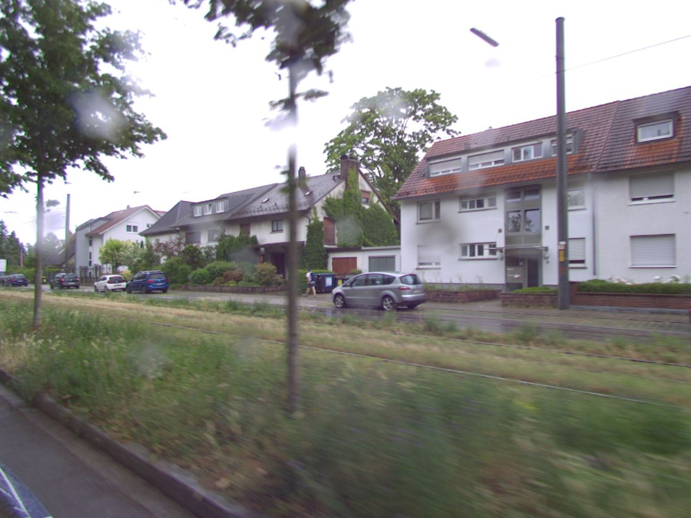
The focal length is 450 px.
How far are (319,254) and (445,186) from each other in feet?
40.6

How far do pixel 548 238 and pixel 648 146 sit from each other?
19.9ft

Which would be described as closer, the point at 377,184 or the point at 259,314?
the point at 259,314

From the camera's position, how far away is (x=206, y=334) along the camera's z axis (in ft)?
38.8

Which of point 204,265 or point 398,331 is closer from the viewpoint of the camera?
point 398,331

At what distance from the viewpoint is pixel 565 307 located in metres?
17.2

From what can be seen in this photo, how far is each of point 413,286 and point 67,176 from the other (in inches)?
504

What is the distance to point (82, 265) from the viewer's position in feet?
215

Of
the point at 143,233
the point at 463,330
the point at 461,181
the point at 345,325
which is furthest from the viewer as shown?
the point at 143,233

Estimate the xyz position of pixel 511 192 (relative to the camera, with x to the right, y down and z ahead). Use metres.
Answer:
(9.17, -3.55, 24.56)

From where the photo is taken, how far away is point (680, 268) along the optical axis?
19.1m

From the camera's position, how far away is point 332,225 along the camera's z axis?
123 ft

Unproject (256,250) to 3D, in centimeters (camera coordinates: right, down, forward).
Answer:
(-755, -69, 3888)

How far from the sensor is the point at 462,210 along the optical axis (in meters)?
26.7

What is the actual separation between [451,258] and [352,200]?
13.3 m

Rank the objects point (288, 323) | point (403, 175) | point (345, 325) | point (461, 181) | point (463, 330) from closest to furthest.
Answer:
point (463, 330) → point (345, 325) → point (288, 323) → point (461, 181) → point (403, 175)

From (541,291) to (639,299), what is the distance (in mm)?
3718

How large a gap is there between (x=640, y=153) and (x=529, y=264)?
7.19 m

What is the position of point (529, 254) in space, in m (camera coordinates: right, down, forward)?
(9.85, -0.25, 23.75)

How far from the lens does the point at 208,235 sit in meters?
46.1

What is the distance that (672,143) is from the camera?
65.2 ft

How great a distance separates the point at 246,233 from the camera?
41.9 m

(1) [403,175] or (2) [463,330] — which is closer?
(2) [463,330]
